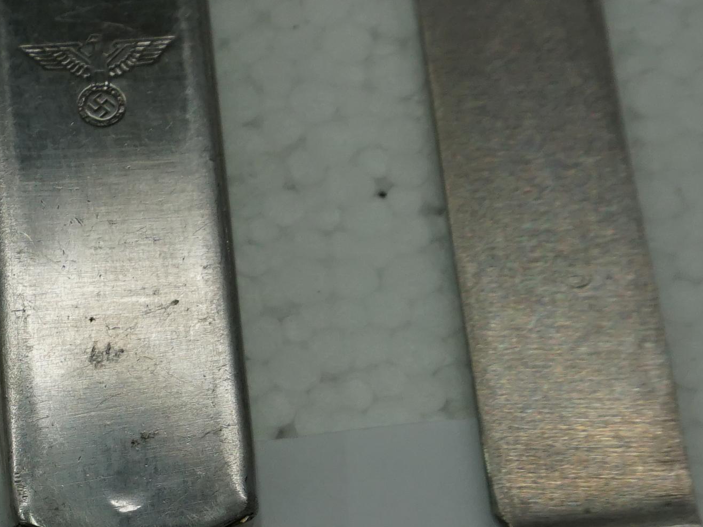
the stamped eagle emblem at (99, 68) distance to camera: 16 centimetres
